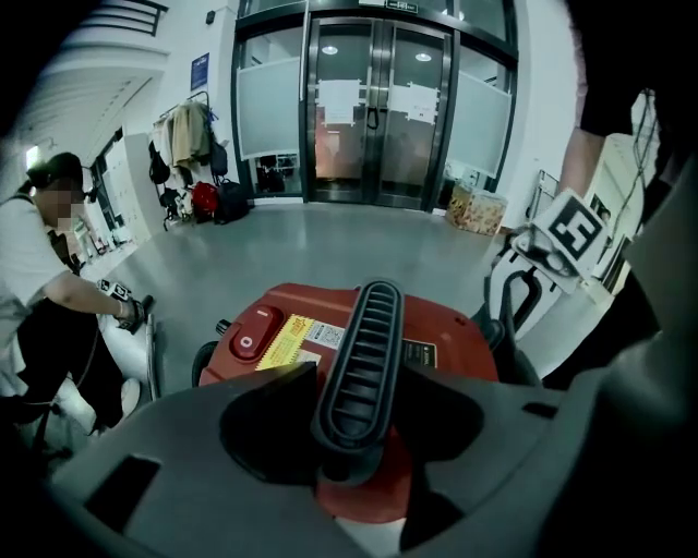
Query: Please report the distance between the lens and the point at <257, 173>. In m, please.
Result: ~1.93m
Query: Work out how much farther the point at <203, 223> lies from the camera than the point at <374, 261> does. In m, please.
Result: ~0.56m
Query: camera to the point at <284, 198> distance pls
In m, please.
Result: ~2.11m
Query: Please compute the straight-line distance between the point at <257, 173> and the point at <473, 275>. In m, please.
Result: ~2.82m
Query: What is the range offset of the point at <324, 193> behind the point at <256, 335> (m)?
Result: ~1.96m
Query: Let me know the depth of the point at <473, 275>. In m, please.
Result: ~1.00m
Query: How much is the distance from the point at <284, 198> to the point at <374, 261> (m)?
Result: ~1.84m
